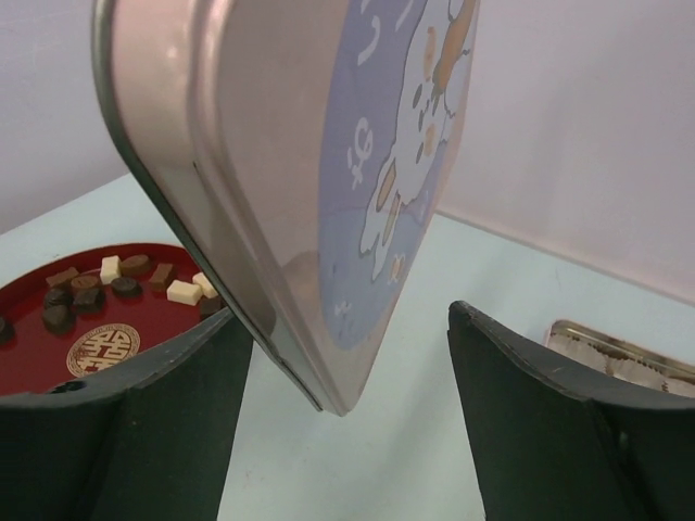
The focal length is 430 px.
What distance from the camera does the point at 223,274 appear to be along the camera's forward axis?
88 millimetres

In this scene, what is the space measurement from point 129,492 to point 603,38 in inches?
21.87

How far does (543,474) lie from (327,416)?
34.2 centimetres

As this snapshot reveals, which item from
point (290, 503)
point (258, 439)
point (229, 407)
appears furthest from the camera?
point (258, 439)

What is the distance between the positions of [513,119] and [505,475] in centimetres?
52.5

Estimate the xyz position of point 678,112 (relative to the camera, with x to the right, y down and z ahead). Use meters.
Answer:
(0.344, -0.160, 0.443)

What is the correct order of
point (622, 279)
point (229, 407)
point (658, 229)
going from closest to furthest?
point (229, 407), point (658, 229), point (622, 279)

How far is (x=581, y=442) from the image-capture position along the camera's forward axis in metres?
0.064

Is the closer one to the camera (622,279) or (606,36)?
(606,36)

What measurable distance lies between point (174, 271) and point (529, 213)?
479 mm

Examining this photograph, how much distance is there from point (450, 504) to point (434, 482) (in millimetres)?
20

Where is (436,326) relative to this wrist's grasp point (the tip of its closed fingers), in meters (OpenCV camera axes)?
(0.096, 0.054, 0.334)

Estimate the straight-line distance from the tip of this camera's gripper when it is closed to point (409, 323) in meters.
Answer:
0.346

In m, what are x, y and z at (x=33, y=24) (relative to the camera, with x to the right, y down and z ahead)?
(-0.428, -0.321, 0.565)

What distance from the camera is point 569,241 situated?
22.80 inches

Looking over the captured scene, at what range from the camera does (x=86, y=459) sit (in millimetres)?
59

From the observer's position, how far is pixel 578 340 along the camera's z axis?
1.405 feet

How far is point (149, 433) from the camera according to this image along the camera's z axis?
3.01 inches

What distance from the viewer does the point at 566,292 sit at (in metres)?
0.532

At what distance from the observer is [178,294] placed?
49.0 cm

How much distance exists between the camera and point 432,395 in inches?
16.37

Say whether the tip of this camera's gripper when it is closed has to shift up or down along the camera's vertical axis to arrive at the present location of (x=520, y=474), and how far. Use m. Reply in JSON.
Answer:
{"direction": "down", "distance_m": 0.027}

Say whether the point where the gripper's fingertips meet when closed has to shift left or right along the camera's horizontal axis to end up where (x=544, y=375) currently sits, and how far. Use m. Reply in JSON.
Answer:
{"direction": "right", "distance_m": 0.039}

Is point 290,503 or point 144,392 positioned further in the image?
point 290,503

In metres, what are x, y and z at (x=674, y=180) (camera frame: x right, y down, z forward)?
(0.366, -0.094, 0.477)

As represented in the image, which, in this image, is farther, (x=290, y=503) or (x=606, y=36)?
(x=606, y=36)

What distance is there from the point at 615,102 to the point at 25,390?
683 mm
